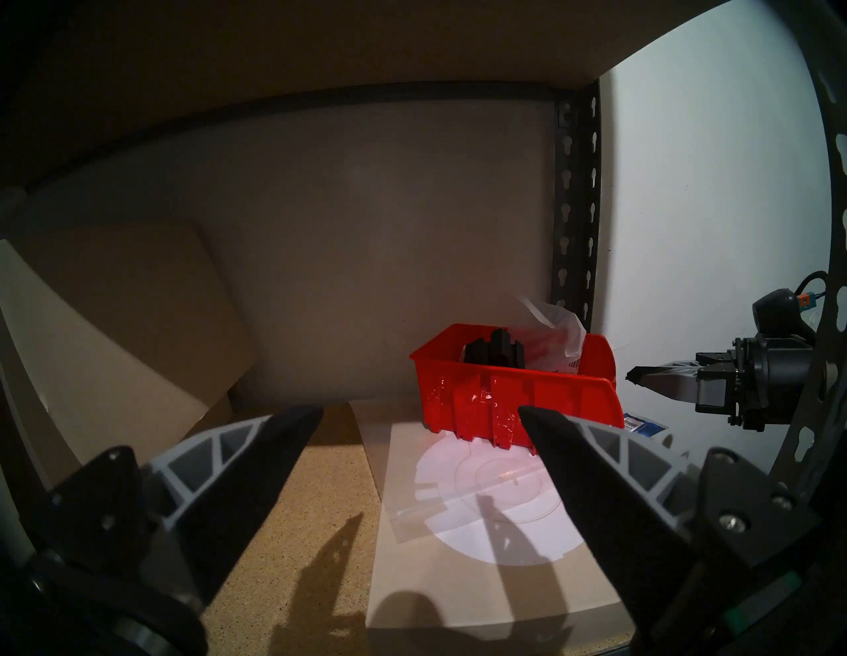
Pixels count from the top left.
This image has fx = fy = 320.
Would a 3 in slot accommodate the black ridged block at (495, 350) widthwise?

yes

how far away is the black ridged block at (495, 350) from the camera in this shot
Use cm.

around 23.9 cm

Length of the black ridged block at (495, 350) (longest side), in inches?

around 1.8 in

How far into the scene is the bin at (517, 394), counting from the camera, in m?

around 0.230 m

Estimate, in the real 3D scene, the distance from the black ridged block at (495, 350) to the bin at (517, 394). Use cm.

around 3.5 cm

